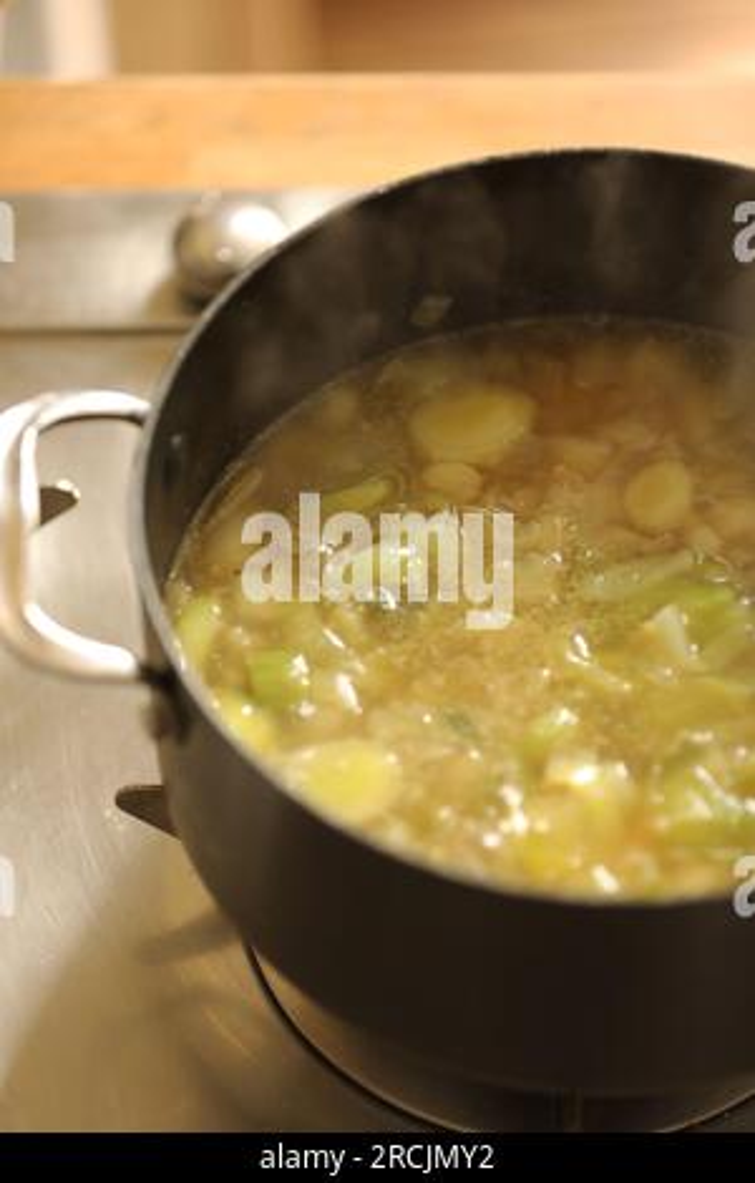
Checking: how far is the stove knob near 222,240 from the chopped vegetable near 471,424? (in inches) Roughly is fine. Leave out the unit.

6

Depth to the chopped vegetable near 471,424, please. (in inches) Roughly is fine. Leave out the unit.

33

